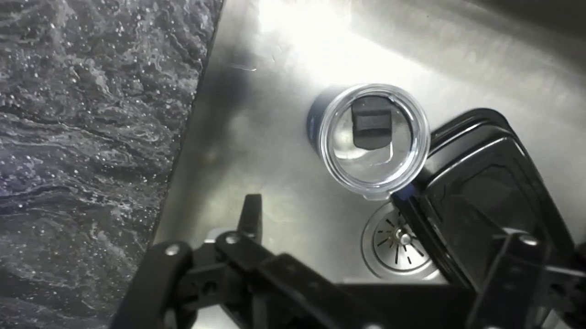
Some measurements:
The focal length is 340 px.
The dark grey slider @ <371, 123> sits 268 millimetres from the camera.
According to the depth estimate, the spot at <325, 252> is 407 millimetres from the camera.
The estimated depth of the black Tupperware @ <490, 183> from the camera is 343 millimetres.
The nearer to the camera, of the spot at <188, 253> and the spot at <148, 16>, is the spot at <188, 253>.
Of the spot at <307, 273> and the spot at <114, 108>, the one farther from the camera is the spot at <114, 108>.
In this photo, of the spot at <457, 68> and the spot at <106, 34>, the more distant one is the spot at <457, 68>.
